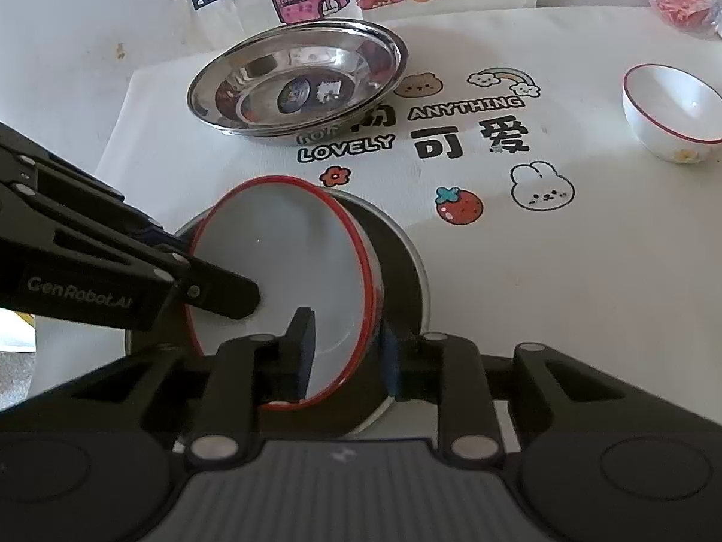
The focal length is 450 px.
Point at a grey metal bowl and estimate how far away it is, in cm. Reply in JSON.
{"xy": [302, 82], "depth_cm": 35.7}
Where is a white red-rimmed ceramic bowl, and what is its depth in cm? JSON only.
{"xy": [278, 231], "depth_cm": 18.2}
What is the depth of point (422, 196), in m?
0.268
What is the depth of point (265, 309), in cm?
19.3
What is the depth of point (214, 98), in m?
0.335
